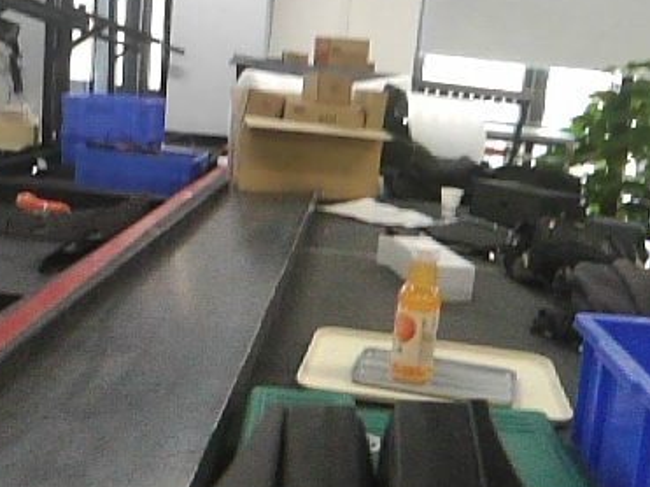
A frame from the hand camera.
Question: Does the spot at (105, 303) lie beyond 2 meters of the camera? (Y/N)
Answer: N

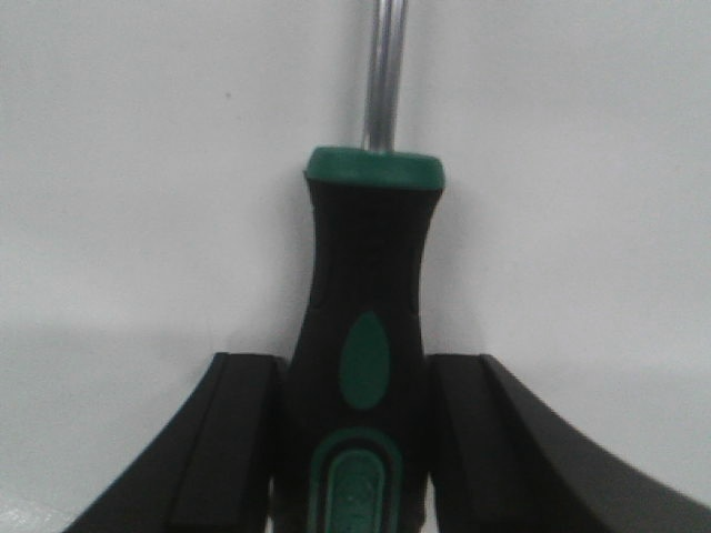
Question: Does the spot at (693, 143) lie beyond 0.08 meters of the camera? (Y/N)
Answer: Y

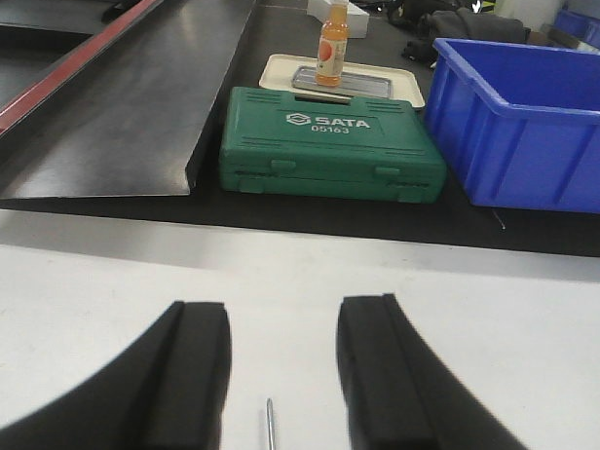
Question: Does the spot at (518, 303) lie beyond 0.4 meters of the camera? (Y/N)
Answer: Y

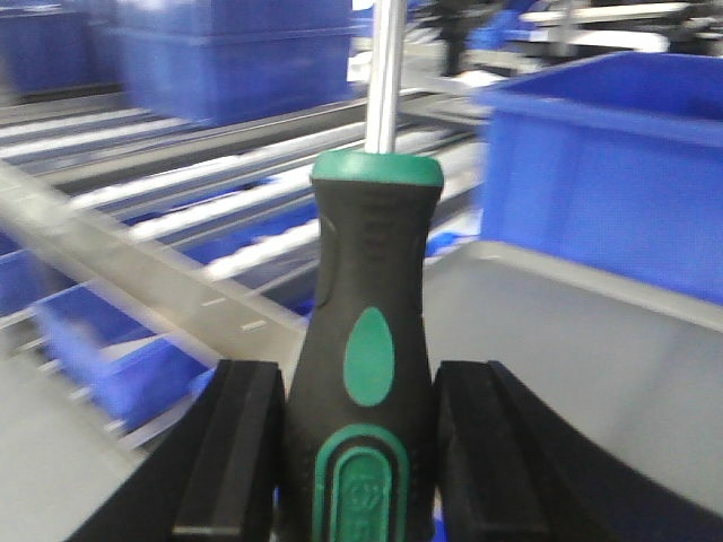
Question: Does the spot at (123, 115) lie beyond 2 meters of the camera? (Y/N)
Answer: N

